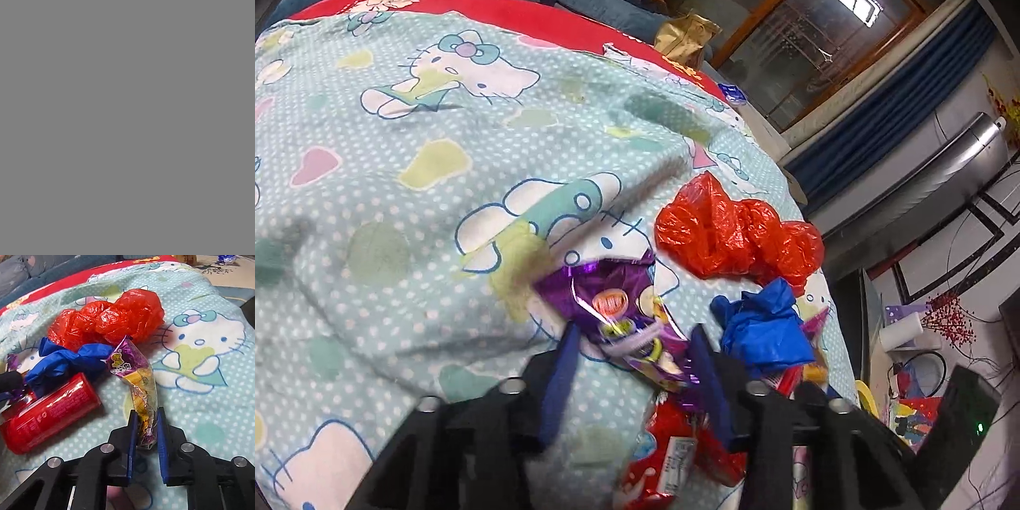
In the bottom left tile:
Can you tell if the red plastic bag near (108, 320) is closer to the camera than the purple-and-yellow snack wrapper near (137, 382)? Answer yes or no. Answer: No
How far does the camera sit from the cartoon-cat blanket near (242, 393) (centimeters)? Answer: Around 11.6 centimeters
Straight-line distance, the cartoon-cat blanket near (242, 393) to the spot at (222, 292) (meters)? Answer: Around 0.578 meters
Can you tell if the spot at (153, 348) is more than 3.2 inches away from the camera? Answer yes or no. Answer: Yes
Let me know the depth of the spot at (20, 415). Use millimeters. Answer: Around 123 millimeters
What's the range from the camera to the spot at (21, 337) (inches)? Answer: Around 8.1 inches
